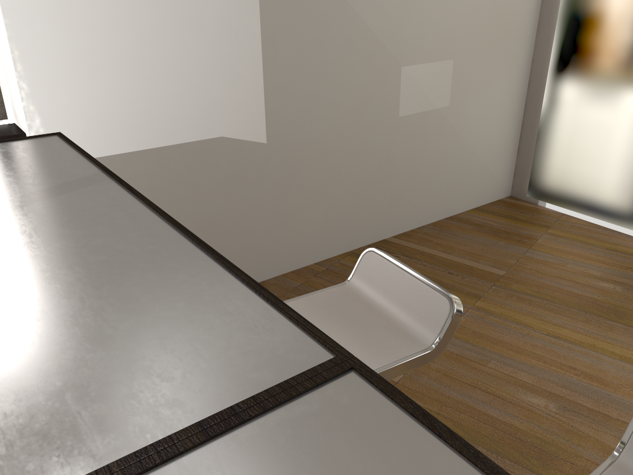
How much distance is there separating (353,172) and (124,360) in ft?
8.92

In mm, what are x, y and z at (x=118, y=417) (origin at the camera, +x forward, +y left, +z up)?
(616, 222, -202)

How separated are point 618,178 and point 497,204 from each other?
0.87m

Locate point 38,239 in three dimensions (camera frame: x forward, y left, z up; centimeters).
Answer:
(104, 53, 0)

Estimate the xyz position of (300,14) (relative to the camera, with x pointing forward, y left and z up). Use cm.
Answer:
(274, 8, 112)

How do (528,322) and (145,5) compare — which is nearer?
(145,5)

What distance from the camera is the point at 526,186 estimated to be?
4.33 meters

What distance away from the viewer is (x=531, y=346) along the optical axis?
8.60ft

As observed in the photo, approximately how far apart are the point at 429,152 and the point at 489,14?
37.9 inches

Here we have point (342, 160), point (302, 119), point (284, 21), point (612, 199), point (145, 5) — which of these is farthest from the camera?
point (612, 199)

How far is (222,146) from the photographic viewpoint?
108 inches

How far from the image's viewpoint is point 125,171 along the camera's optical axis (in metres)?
2.48

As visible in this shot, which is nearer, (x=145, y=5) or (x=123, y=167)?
(x=145, y=5)

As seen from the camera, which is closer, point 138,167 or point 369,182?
point 138,167

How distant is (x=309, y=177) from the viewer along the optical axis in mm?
3137

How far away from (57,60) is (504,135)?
124 inches

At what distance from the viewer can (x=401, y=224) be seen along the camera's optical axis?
377 cm

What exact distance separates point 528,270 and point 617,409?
119cm

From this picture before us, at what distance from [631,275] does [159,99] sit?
2.82 meters

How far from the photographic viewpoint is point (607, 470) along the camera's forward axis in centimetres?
103

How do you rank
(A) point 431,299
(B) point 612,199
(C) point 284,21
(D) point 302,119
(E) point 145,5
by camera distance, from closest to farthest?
(A) point 431,299, (E) point 145,5, (C) point 284,21, (D) point 302,119, (B) point 612,199

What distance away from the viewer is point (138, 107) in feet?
7.93

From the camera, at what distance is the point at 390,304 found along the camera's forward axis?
153 cm
